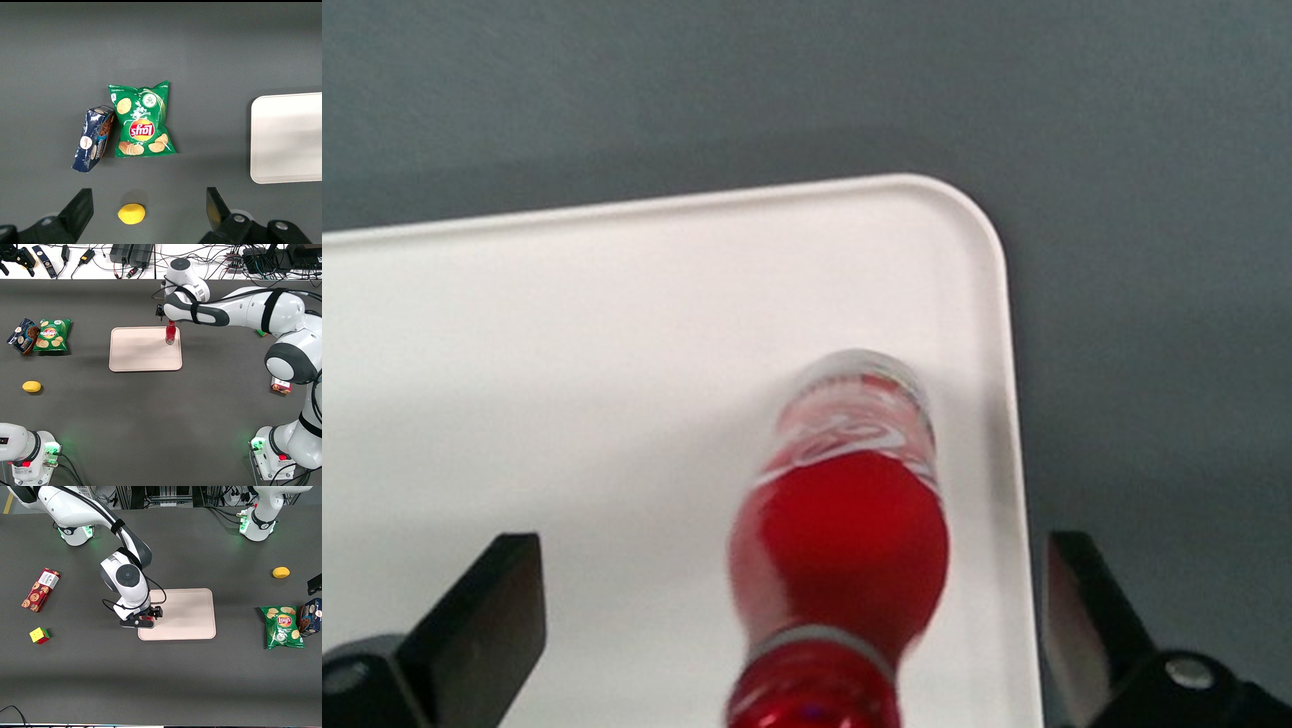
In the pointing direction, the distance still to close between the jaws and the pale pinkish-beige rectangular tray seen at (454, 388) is 6.5 inches.
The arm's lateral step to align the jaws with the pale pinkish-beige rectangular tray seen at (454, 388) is 5.4 inches left.
